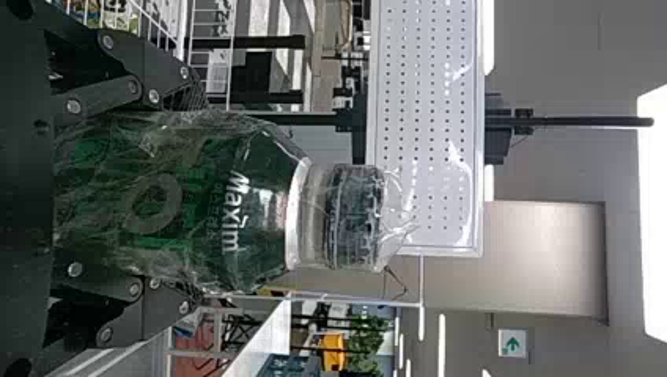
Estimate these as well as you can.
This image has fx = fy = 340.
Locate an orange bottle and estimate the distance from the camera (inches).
I can't tell, because I don't see any orange bottle.
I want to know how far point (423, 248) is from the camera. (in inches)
Approximately 21.0 inches.
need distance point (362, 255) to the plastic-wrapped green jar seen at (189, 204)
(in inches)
Close to 2.1 inches.
